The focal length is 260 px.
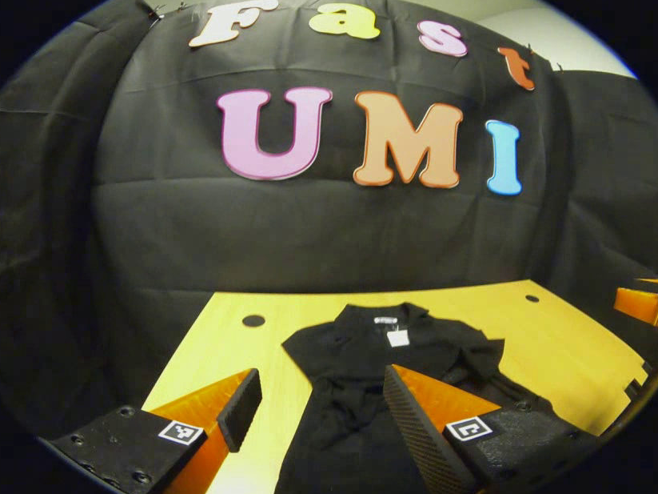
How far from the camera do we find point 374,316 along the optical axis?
1.580 ft

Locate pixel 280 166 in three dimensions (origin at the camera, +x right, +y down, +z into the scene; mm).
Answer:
(-127, -242, 628)

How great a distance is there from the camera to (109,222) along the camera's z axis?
55.5 cm

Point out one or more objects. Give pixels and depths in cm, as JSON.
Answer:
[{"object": "small white neck label", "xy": [398, 338], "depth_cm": 40.8}, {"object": "black garment", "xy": [360, 391], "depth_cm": 27.4}]

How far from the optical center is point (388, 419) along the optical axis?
0.246m

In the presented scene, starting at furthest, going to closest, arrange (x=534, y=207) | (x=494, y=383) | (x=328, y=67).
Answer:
(x=534, y=207), (x=328, y=67), (x=494, y=383)

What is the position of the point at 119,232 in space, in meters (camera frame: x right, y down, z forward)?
(-0.625, -0.053, 0.568)

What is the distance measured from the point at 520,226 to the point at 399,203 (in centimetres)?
47.8

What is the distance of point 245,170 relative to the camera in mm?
620

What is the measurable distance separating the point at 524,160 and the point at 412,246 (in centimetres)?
53.7

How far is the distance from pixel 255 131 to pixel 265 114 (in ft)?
0.211

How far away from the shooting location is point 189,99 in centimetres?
54.3

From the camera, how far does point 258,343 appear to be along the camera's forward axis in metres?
0.410

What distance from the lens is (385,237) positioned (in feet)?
2.299

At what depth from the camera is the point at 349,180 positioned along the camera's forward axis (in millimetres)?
650

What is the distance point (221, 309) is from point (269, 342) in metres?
0.168

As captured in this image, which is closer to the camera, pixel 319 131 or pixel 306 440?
pixel 306 440

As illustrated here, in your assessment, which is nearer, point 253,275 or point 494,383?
point 494,383
